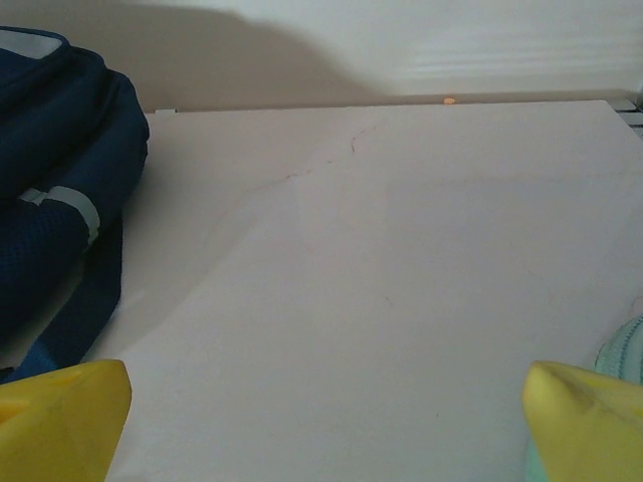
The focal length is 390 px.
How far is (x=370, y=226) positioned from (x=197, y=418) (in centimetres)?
16.7

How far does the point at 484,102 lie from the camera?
43.3cm

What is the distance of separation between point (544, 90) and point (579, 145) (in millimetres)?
107

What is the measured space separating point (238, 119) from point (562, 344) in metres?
0.356

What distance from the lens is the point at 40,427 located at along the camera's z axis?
0.067 m

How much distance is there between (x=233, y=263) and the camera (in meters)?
0.263

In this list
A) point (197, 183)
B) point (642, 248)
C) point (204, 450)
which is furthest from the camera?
point (197, 183)

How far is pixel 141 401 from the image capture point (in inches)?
7.75

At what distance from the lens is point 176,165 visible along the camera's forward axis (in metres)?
0.362

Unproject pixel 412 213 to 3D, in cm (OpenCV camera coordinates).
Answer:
(7.0, -1.9, 29.4)

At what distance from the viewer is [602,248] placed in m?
0.257

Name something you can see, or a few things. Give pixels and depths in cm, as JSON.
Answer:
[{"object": "bare counter", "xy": [382, 281], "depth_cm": 24.7}]

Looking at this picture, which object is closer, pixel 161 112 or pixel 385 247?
pixel 385 247

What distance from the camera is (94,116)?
0.876 ft

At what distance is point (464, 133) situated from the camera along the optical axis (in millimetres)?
374

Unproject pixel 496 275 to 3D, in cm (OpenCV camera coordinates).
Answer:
(11.2, 2.3, 24.6)

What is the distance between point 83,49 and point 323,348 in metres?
0.275

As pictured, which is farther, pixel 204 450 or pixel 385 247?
pixel 385 247
